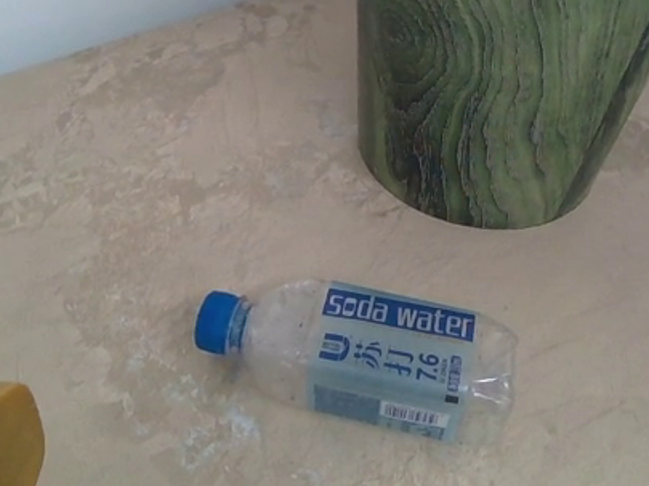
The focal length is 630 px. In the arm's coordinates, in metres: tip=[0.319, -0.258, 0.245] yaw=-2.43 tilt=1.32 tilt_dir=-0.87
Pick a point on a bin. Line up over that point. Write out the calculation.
Bin: pixel (539, 36)
Going straight down, the gripper lands: below the picture
Gap right in the picture: about 0.102 m
Gap up in the picture: about 0.241 m
Picture right, in the arm's axes = (cos(yaw), sin(yaw)) = (cos(-2.43), sin(-2.43)) = (-0.757, -0.653)
Picture up, in the arm's axes = (-sin(yaw), cos(yaw)) = (0.653, -0.757)
Move = gap right * picture right + gap up * picture up = 0.102 * (-0.757, -0.653) + 0.241 * (0.653, -0.757) = (0.080, -0.249) m
New position = tip + move = (0.319, -0.258) + (0.080, -0.249) = (0.399, -0.507) m
Distance to move = sqrt(0.080^2 + (-0.249)^2) = 0.262 m
Lined up before moving (within 0.02 m)? 0.262 >= 0.02, so no
